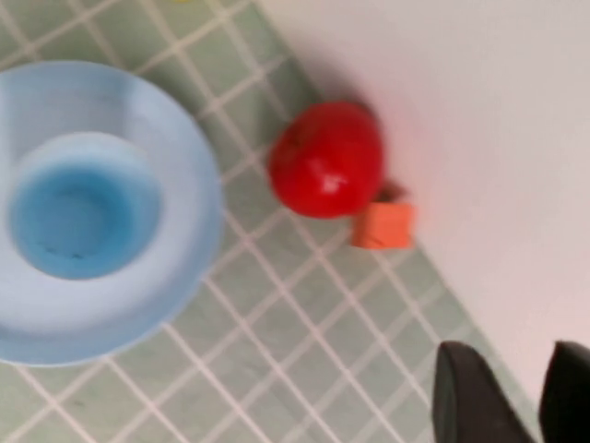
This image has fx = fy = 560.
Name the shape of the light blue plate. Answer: Round
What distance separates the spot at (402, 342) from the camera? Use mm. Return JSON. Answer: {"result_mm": 496}
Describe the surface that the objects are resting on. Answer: The objects are on a greyish-green surface with a grid of pale lines.
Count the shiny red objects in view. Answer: One red object
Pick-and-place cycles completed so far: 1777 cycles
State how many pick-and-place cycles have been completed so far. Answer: So far, 1777 cycles have been completed.
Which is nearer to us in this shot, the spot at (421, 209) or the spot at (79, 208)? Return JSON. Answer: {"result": "spot at (79, 208)"}
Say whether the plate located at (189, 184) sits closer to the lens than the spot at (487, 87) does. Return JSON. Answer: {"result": false}
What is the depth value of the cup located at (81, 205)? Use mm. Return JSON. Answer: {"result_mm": 374}
